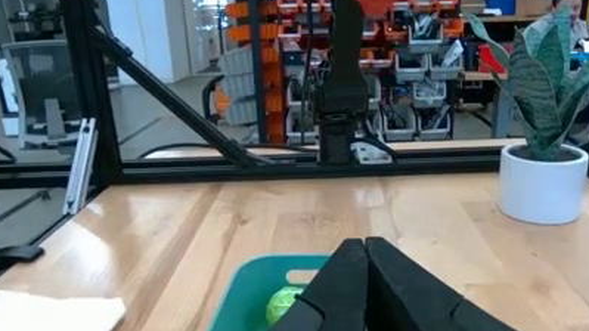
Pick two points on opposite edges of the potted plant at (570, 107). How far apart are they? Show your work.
Real size ~ 22.9 cm
Edge pixels: (561, 9), (580, 211)
Size in pixels = sqrt((580 - 561)**2 + (211 - 9)**2) = 203 px
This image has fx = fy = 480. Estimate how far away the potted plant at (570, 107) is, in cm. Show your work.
Depth = focal length * real size / size in pixels = 480 * 22.9 / 203 = 54.1 cm
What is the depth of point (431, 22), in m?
2.111
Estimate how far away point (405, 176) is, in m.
0.728
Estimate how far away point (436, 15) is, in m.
2.106
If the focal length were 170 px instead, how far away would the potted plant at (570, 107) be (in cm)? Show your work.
Depth = focal length * real size / size in pixels = 170 * 22.9 / 203 = 19.2 cm
